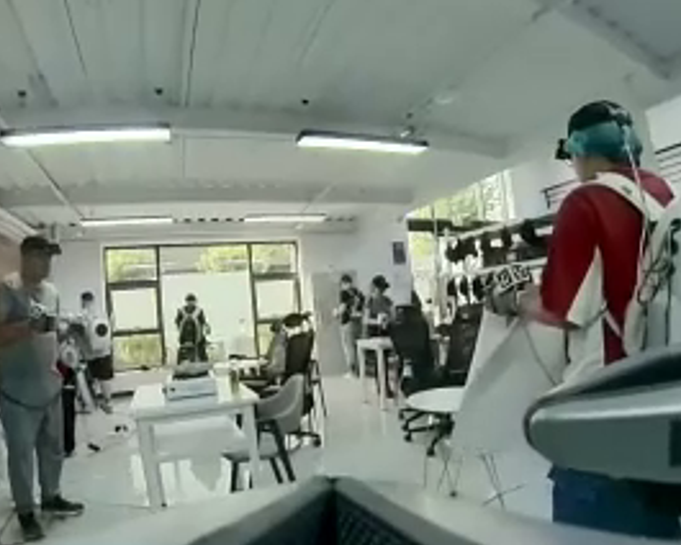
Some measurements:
**Question:** Of the two, the spot at (355, 425) and the spot at (127, 8), which one is farther back? Answer in a sentence.
**Answer:** Of the pair the spot at (355, 425) and the spot at (127, 8), the one farther out is the spot at (355, 425).

**Question:** What is the distance between the camera and the spot at (186, 433)? Report lengths in meters. Answer in a sentence.
**Answer:** The spot at (186, 433) has a depth from the camera of 1.89 meters.

**Question:** Depth estimate for the spot at (78, 494), please. Report lengths in meters. Answer in a sentence.
**Answer:** Relative to the camera, the spot at (78, 494) sits at a depth of 2.13 meters.

**Question:** Give the depth of the spot at (191, 178) relative to the camera. Report lengths in meters. Answer in a sentence.
**Answer:** The distance from the camera to the spot at (191, 178) is 4.36 meters.

**Question:** Depth check: which is nearer the camera, the spot at (44, 191) or the spot at (656, 78)? Answer in a sentence.
**Answer:** Measured from the camera, the closer of the spot at (44, 191) and the spot at (656, 78) is the spot at (656, 78).

**Question:** In three-dimensional space, how far apart are the spot at (44, 191) and the spot at (186, 433)? Report lengths in meters. Answer in a sentence.
**Answer:** In the real scene, the spot at (44, 191) and the spot at (186, 433) are separated by 3.73 meters, point to point.

